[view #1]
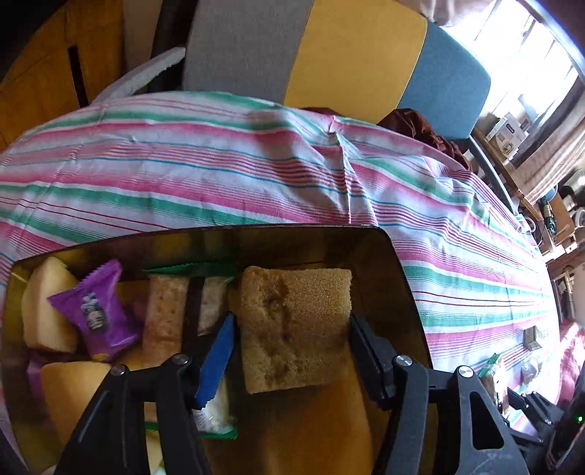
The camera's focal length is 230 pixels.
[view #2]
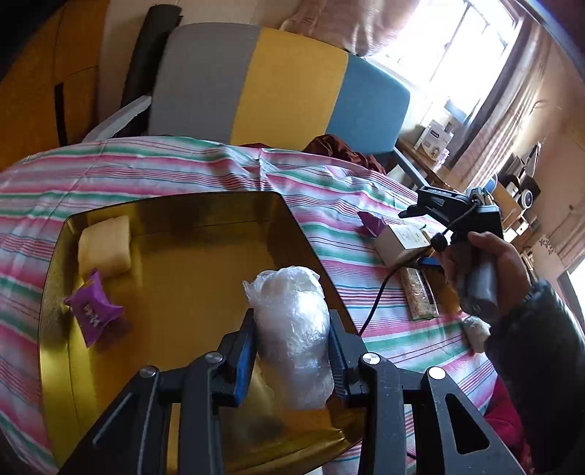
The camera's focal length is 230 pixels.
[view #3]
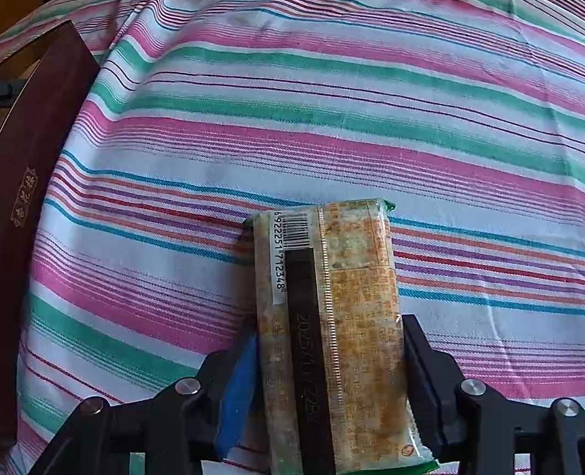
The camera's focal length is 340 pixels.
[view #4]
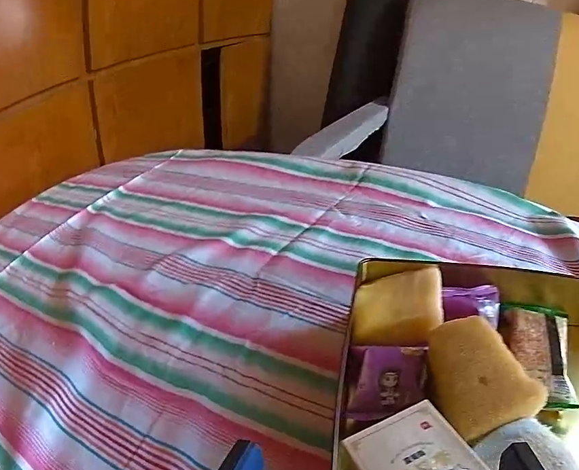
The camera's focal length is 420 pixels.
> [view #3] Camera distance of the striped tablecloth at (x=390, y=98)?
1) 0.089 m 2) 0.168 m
2) 0.168 m
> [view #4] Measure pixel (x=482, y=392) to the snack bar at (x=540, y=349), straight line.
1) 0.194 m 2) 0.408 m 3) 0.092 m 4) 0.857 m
3) 0.092 m
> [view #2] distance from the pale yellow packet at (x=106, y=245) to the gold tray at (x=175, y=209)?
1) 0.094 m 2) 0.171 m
1) 0.094 m
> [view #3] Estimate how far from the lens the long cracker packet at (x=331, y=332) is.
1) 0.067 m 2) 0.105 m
2) 0.105 m
